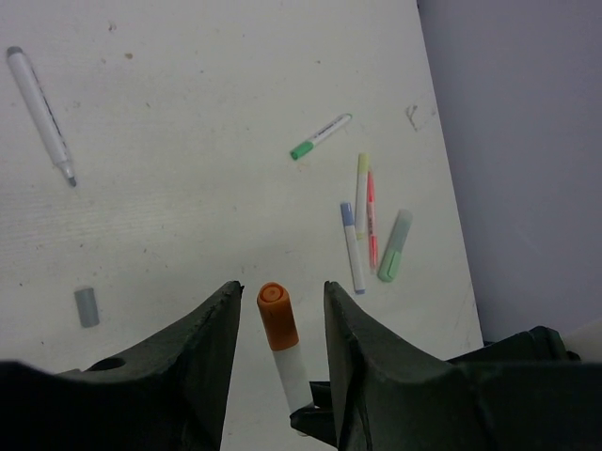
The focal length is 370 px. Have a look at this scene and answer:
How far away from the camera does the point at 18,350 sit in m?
0.27

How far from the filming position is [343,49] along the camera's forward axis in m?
0.53

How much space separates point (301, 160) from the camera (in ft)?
1.50

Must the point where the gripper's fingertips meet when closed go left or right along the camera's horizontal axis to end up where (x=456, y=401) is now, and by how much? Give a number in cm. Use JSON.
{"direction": "right", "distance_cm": 2.3}

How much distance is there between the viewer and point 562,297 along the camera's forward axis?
2.051ft

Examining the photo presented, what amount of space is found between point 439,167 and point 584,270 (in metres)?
0.29

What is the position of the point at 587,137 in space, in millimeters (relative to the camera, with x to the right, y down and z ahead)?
(435, -141, 562)

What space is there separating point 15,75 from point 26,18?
0.05m

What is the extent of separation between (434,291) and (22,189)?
0.55 meters

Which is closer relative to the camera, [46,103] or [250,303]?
[46,103]

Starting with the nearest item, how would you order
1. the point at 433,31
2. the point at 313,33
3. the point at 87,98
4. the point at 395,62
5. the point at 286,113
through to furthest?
1. the point at 87,98
2. the point at 286,113
3. the point at 313,33
4. the point at 395,62
5. the point at 433,31

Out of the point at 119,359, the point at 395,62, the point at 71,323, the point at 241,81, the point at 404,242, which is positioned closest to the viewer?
the point at 119,359

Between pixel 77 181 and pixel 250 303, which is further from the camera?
pixel 250 303

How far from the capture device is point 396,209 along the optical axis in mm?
564

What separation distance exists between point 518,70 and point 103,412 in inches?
29.38

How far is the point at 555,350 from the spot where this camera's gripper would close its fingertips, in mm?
125

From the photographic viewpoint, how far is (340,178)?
49.5 centimetres

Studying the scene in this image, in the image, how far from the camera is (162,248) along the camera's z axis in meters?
0.34

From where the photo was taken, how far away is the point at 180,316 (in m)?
0.34

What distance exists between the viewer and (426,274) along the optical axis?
59.5 centimetres

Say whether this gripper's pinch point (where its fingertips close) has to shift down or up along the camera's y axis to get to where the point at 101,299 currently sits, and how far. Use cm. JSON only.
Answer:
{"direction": "down", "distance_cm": 3.5}

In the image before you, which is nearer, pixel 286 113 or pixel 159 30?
pixel 159 30

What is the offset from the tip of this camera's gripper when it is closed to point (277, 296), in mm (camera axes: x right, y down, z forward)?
(-3, 2, -9)

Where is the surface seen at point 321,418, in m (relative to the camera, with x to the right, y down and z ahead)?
(0.007, 0.095, 0.181)

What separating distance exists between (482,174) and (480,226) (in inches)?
3.99

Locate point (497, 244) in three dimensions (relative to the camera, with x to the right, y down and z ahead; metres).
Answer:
(0.360, 0.031, 0.690)

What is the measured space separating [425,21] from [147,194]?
2.169 feet
